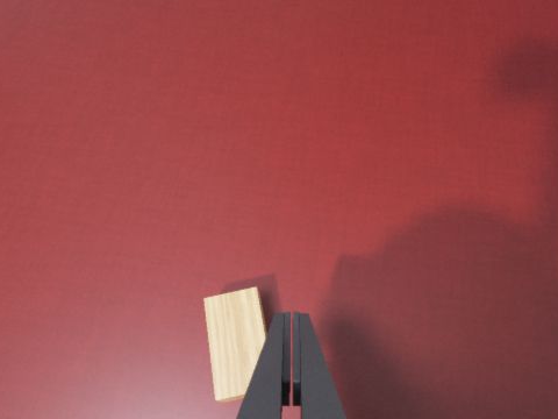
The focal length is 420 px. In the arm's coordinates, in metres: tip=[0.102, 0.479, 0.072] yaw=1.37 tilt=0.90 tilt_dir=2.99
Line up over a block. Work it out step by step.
Block: pixel (234, 340)
Where the gripper would land, going straight down: (297, 344)
Offset right in the picture ≈ -0.025 m
Offset up in the picture ≈ 0.000 m
Picture right, in the arm's axes = (cos(yaw), sin(yaw)) = (cos(1.37), sin(1.37)) = (0.199, 0.980)
Picture up, in the arm's axes = (-sin(yaw), cos(yaw)) = (-0.980, 0.199)
Move = offset right × picture right + offset up × picture up = -0.025 × (0.199, 0.980) + 0.000 × (-0.980, 0.199) = (-0.005, -0.025) m
Goal = tip + move = (0.102, 0.479) + (-0.005, -0.025) = (0.097, 0.454) m
Length of the move = √((-0.005)² + (-0.025)²) = 0.025 m
Lined up already (within 0.02 m)? 0.025 ≥ 0.02, so no
